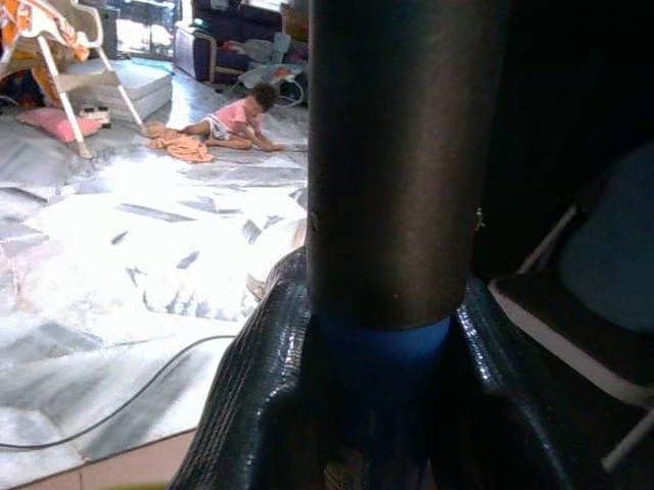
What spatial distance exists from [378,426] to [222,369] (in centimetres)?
2.6

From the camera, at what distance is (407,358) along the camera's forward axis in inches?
2.37

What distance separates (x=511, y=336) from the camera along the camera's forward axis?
6.2 centimetres

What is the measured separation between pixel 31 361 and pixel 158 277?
44.3cm

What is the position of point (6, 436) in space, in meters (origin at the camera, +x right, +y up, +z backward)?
(-0.684, -0.422, -0.878)

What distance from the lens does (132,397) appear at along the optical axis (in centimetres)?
100.8

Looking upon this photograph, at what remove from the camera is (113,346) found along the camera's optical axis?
1124 millimetres

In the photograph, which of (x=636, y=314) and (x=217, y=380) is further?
(x=636, y=314)

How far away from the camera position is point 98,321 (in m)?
1.189

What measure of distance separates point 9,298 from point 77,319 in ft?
0.686

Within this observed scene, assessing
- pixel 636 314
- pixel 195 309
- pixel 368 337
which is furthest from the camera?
pixel 195 309

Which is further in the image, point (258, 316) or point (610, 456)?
point (610, 456)

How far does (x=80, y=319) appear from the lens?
1.179 m

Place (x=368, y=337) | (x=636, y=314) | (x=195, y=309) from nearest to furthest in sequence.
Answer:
(x=368, y=337) → (x=636, y=314) → (x=195, y=309)

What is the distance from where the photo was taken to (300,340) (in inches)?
2.46

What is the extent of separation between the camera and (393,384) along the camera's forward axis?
6.1 cm

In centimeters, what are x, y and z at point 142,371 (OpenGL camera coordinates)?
(-49.0, -35.0, -107.8)

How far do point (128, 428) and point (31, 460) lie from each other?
0.584 ft

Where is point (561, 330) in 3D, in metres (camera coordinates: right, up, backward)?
(0.498, -0.200, -0.891)

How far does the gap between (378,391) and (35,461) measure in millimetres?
1088

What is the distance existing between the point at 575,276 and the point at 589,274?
0.111 feet

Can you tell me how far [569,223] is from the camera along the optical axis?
1.135 m
